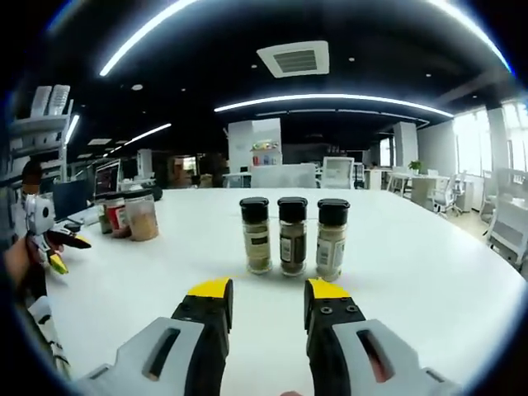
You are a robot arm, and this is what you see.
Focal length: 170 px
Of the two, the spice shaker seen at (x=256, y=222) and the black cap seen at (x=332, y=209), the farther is the spice shaker.
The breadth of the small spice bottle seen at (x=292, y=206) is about 3 cm.
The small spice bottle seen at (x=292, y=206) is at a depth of 21 cm.
